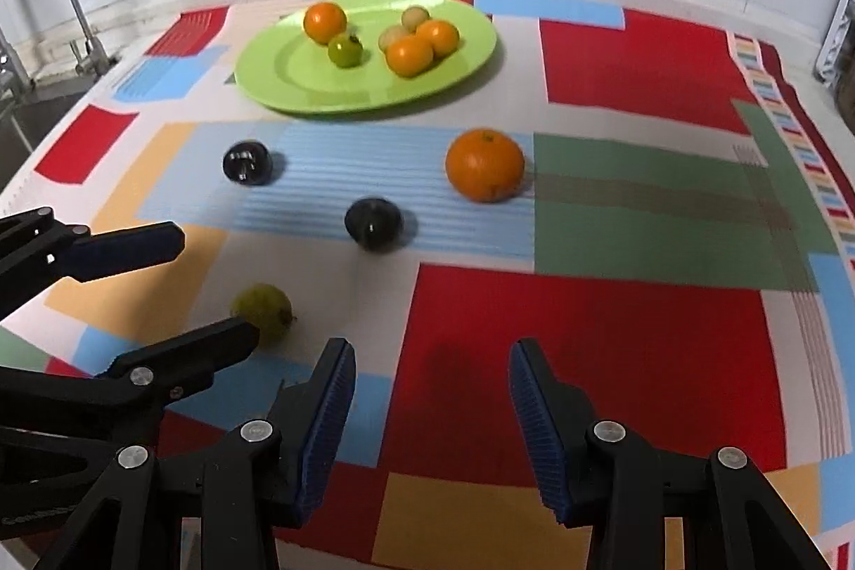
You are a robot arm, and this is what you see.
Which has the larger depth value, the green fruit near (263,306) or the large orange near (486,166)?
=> the large orange
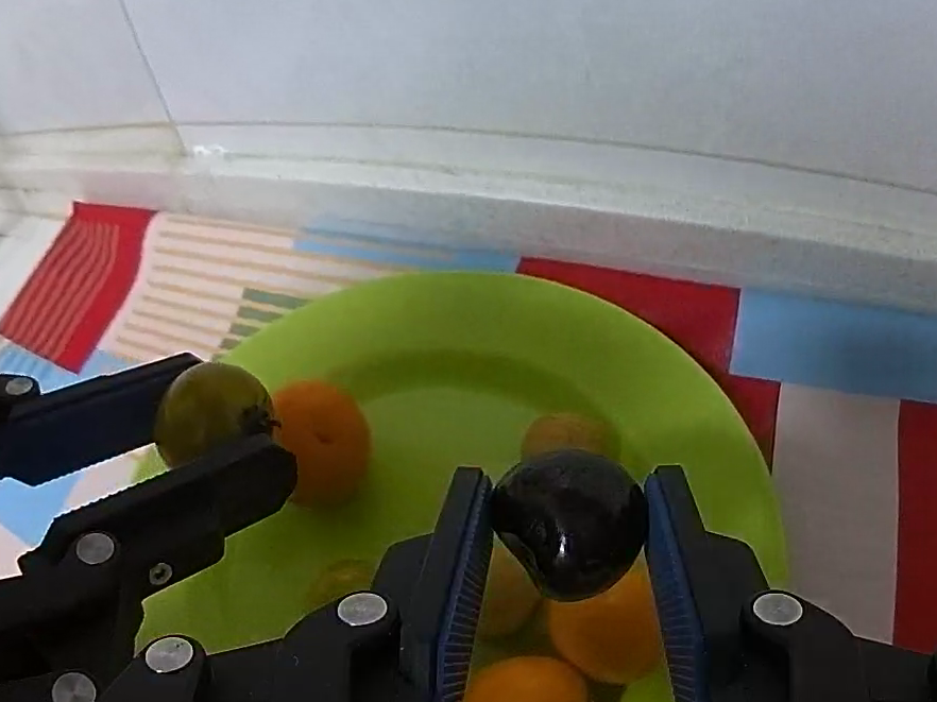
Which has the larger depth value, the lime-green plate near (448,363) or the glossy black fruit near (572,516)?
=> the lime-green plate
